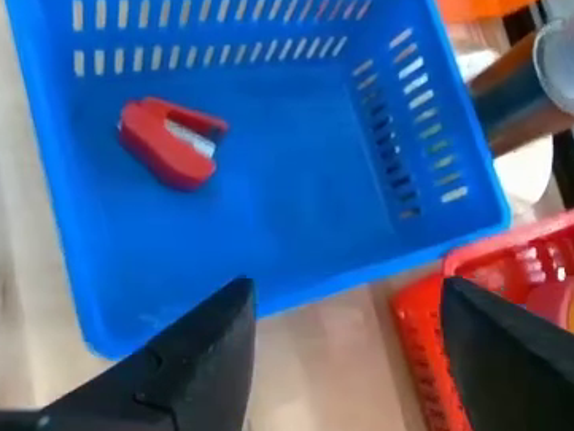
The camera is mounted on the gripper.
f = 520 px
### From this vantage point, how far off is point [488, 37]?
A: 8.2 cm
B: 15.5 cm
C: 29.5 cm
C

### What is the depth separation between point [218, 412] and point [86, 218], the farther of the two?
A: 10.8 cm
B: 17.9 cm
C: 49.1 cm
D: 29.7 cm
A

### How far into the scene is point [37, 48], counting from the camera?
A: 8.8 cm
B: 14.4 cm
B

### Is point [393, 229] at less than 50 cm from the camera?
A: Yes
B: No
A

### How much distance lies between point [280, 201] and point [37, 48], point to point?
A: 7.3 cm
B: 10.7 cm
B

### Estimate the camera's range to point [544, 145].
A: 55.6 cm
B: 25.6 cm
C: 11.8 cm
B

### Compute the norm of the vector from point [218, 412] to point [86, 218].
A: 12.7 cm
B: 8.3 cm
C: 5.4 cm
A

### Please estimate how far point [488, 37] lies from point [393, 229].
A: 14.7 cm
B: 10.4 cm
A

